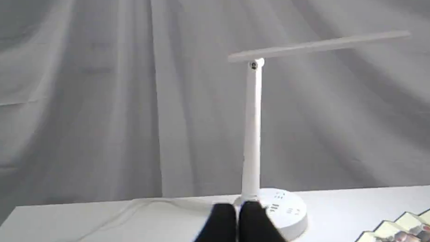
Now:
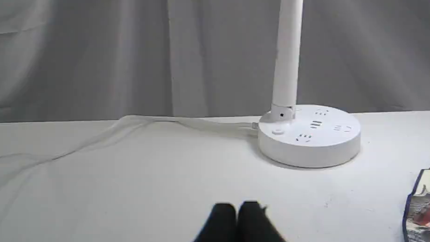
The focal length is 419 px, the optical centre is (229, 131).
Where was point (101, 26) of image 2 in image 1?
[99, 98]
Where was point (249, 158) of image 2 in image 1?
hidden
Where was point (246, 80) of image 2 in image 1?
[225, 142]
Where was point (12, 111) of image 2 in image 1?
[16, 171]
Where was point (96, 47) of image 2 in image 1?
[94, 115]
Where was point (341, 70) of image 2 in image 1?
[308, 130]
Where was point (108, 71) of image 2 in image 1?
[104, 136]
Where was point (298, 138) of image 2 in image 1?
hidden
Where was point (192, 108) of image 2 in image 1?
[179, 166]
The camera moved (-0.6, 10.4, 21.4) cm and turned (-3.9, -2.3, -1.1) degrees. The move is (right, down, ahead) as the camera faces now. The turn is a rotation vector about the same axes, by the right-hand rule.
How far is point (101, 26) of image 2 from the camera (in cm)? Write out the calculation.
Match in image 1: (99, 98)
Lens distortion: small
With the camera's turn undone = (99, 98) rotated by (3.9, 2.3, 1.1) degrees = (117, 67)
Parallax in y = 67 - 26 = 41 px
Pixels from centre = 67 - 131 = -64 px
Depth = (focal length * move down - pixels from centre * move ahead) / parallax = (419 * 10.4 - (-64) * 21.4) / 41 = (4357.6 - (-1369.6)) / 41 = 5727.2 / 41 = 139.7 cm
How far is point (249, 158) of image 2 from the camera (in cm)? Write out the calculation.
Match in image 1: hidden, so can't triangulate
Depth ≈ 57.7 cm
